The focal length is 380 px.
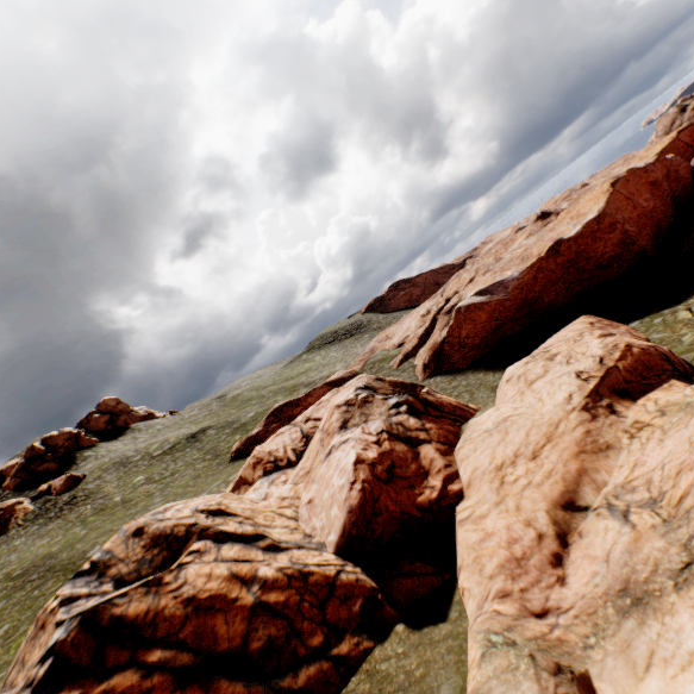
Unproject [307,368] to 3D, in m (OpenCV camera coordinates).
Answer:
(-6.73, 3.79, 66.90)

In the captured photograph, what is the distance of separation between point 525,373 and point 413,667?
16.4m

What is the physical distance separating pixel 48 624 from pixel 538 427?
849 inches

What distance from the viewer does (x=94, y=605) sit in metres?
14.1

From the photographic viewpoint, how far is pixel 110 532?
109ft

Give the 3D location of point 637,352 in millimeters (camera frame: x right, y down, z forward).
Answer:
(14222, 305, 18216)

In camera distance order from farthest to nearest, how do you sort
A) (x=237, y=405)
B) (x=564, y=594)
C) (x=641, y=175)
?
(x=237, y=405) > (x=641, y=175) > (x=564, y=594)

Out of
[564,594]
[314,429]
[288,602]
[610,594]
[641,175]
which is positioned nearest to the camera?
[610,594]

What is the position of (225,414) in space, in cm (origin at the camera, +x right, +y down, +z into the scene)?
(-1830, 1033, 5850)

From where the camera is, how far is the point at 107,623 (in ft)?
44.4

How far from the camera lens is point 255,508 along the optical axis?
21.4 m

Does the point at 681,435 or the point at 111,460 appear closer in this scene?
the point at 681,435

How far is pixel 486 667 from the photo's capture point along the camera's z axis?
1026 cm

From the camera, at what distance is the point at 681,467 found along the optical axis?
455 inches

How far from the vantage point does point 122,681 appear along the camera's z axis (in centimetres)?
1233

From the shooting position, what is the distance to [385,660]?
1306 centimetres

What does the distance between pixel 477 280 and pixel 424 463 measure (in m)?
26.1

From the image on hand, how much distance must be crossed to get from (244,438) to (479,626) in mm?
34917

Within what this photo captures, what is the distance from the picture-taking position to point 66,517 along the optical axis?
4287 cm

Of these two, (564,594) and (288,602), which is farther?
(288,602)

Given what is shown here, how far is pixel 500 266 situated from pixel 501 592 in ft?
127

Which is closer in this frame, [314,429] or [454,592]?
[454,592]

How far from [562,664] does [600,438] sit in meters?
9.28
